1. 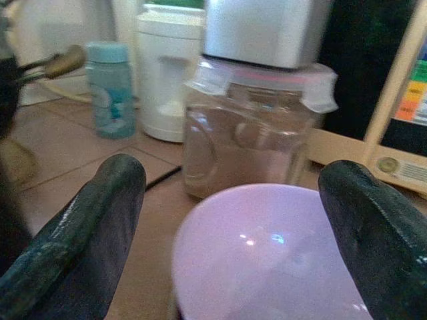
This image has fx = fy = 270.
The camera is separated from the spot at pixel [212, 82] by 0.229 m.
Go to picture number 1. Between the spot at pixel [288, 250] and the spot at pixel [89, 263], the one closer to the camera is the spot at pixel [89, 263].
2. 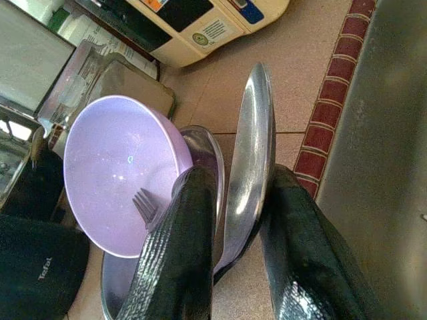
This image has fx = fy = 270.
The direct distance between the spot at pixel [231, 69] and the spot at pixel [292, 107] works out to 0.123 m.
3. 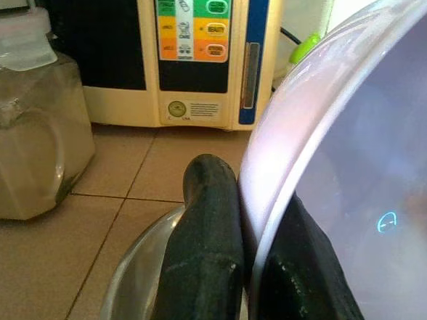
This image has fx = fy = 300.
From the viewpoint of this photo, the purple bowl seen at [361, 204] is 0.142 m away.
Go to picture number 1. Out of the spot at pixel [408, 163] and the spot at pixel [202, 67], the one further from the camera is the spot at pixel [408, 163].
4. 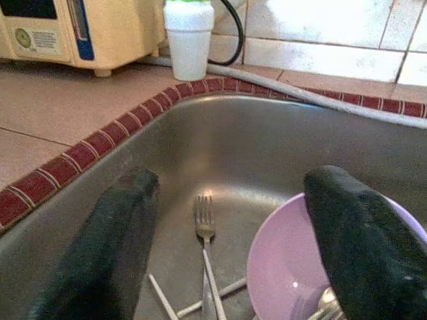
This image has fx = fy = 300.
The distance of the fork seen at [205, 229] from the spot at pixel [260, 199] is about 0.076 m.
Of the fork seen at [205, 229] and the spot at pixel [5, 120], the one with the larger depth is the fork seen at [205, 229].
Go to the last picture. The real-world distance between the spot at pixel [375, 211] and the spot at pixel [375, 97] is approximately 0.295 m.
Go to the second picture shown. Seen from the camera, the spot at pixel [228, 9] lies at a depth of 0.249 m.
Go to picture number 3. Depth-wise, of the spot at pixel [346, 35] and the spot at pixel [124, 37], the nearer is the spot at pixel [346, 35].
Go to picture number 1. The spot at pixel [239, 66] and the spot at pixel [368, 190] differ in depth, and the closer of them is the spot at pixel [368, 190].
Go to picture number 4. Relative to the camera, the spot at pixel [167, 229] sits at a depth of 0.327 m.
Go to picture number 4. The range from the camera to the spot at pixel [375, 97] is 0.318 m.
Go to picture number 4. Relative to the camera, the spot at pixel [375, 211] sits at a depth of 0.069 m.
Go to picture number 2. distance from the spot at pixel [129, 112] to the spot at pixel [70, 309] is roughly 0.320 m
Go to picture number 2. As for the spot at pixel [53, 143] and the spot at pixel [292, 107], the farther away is the spot at pixel [53, 143].
